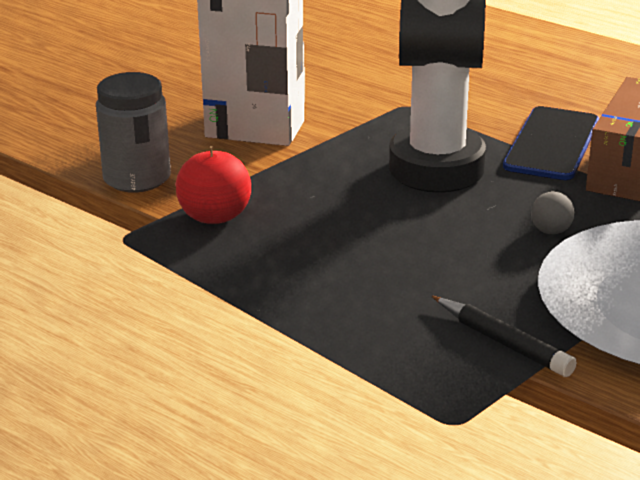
The phone at pixel x=551, y=143 vs the marker at pixel x=511, y=337: is the first one nearer the camera? Answer yes or no. No
What's the distance from my viewpoint to the ball at pixel x=552, y=213 (m)? Roughly 1.28 m
How far away from the viewer does the jar at pixel x=133, y=132 sit (m)? Roughly 1.34 m
Quick one: the surface at x=608, y=235 nearer the lens than the surface at x=190, y=4? Answer yes or no. Yes
How far off is the surface at x=385, y=412 from whoever took this picture (m)? Roughly 2.22 m
Between the surface at x=577, y=132 and the surface at x=303, y=443, which is at greater depth? The surface at x=303, y=443
In the actual world, the marker at pixel x=511, y=337 is how far from the ball at pixel x=552, y=213 (m)? Roughly 0.19 m
